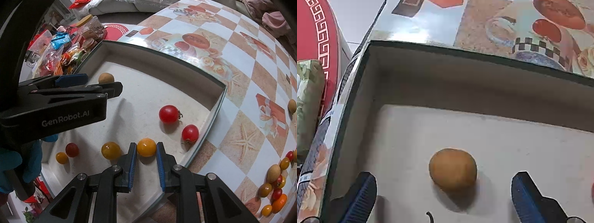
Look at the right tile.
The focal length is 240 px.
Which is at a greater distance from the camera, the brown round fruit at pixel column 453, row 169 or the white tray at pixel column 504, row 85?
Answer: white tray
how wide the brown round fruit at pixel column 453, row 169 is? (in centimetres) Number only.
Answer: 2.5
